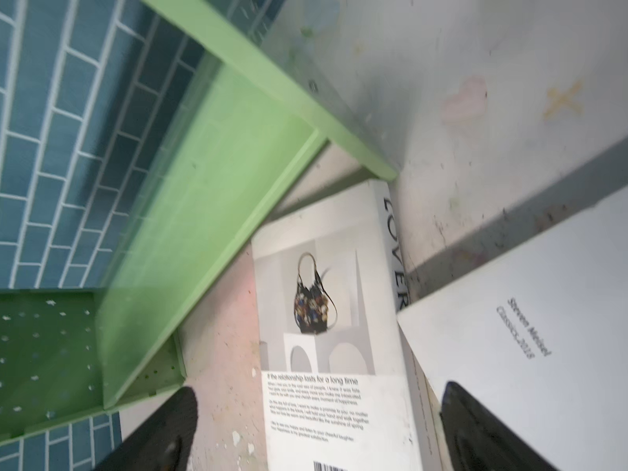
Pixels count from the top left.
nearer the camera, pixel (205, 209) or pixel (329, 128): pixel (329, 128)
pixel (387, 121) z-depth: 283 mm
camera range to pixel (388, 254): 224 mm
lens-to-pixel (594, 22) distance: 192 mm
